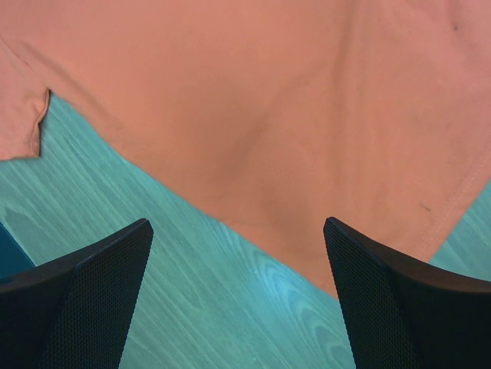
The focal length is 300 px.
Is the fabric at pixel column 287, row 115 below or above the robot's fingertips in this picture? The fabric at pixel column 287, row 115 appears above the robot's fingertips in the picture.
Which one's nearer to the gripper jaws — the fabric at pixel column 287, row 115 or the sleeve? Of the two candidates, the fabric at pixel column 287, row 115 and the sleeve, the one nearest the TCP is the fabric.
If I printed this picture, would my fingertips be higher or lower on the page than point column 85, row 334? The fingertips are higher in the picture.
